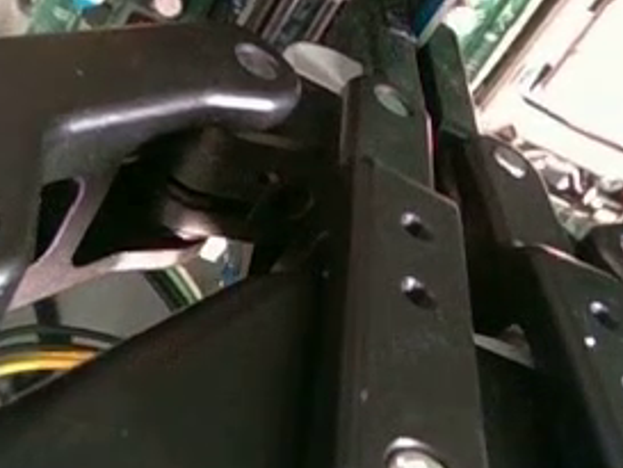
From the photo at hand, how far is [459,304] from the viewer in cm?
8.9

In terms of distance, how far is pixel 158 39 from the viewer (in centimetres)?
10.9

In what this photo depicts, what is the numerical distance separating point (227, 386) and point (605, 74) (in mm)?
142

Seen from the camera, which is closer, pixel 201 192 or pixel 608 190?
pixel 201 192

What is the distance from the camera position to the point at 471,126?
0.442 feet

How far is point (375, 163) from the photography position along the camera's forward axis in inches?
4.14

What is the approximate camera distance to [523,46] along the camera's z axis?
189mm

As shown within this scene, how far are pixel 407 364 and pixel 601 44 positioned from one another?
0.432 ft

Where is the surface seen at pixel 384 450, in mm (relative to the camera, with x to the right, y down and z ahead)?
(5, 16, 70)

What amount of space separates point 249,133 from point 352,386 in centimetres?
4.7

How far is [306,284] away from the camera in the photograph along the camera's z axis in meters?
0.093

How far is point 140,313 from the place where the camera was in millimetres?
258

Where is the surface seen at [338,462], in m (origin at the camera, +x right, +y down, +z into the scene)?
(0.002, 0.016, 0.068)

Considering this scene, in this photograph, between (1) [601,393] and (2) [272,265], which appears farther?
(2) [272,265]

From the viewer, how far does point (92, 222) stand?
108 mm

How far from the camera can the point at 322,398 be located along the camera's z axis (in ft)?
0.248

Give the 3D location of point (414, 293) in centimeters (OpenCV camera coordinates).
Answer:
(1.0, 0.6, 9.0)

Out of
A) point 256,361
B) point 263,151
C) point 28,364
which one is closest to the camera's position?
point 256,361

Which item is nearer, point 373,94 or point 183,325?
point 183,325

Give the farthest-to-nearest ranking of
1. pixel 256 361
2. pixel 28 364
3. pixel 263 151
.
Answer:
pixel 28 364, pixel 263 151, pixel 256 361

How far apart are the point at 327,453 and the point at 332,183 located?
4.4 cm

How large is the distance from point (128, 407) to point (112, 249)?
0.039 meters

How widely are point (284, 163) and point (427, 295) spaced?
0.034 m
